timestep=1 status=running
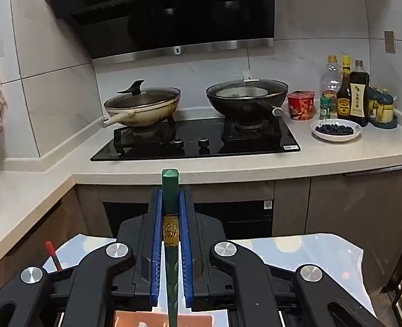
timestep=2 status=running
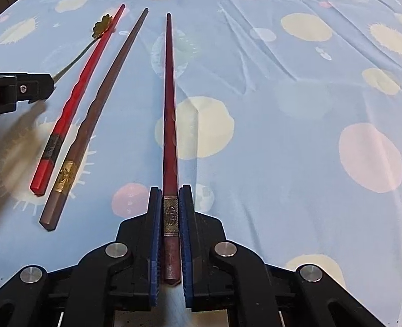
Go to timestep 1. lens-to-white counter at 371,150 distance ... 32 inches
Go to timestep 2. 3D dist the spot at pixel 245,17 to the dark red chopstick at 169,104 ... 5 inches
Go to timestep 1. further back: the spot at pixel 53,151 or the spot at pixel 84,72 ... the spot at pixel 84,72
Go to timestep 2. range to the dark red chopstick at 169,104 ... 7 inches
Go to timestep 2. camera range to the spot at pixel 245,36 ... 8 inches
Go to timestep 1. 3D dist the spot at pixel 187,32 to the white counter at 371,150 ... 35 inches
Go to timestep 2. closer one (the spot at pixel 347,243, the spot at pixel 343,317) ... the spot at pixel 343,317
